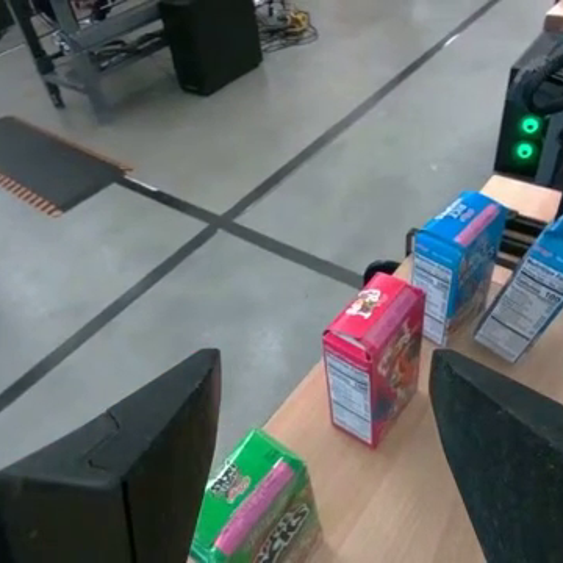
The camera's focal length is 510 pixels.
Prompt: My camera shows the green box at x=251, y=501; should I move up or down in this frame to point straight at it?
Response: Down.

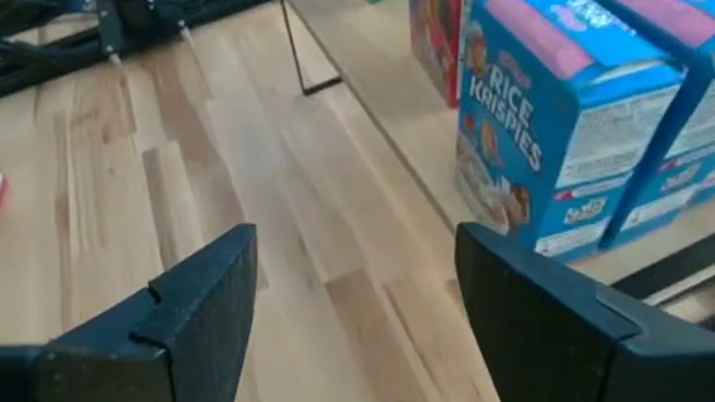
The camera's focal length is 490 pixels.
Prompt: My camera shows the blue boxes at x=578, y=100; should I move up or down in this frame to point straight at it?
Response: Up.

